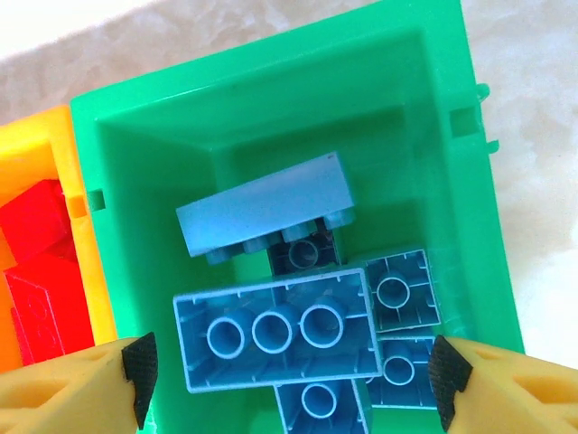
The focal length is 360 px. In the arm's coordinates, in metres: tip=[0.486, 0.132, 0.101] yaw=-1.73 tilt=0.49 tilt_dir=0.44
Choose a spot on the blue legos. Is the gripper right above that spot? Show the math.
Blue legos: pixel (275, 330)
Going straight down, the gripper lands at: (305, 334)
Error right in the picture ~ -0.012 m
Error up in the picture ~ -0.001 m
Picture right, in the arm's axes = (cos(yaw), sin(yaw)) = (cos(-1.73), sin(-1.73)) = (-0.159, -0.987)
Picture up, in the arm's axes = (-sin(yaw), cos(yaw)) = (0.987, -0.159)
Move = error right * picture right + error up * picture up = -0.012 * (-0.159, -0.987) + (-0.001) * (0.987, -0.159) = (0.001, 0.012) m
New position = tip + move = (0.486, 0.132) + (0.001, 0.012) = (0.487, 0.144) m
Distance to move = sqrt(0.001**2 + 0.012**2) = 0.012 m
Lined up (within 0.02 m)? 0.012 < 0.02, so yes
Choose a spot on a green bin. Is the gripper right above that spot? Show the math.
Green bin: pixel (271, 108)
Going straight down, the gripper lands at: (305, 334)
Error right in the picture ~ -0.019 m
Error up in the picture ~ 0.076 m
Picture right, in the arm's axes = (cos(yaw), sin(yaw)) = (cos(-1.73), sin(-1.73)) = (-0.159, -0.987)
Picture up, in the arm's axes = (-sin(yaw), cos(yaw)) = (0.987, -0.159)
Move = error right * picture right + error up * picture up = -0.019 * (-0.159, -0.987) + 0.076 * (0.987, -0.159) = (0.078, 0.007) m
New position = tip + move = (0.486, 0.132) + (0.078, 0.007) = (0.564, 0.139) m
Distance to move = sqrt(0.078**2 + 0.007**2) = 0.078 m
Lined up (within 0.02 m)? 0.078 >= 0.02, so no
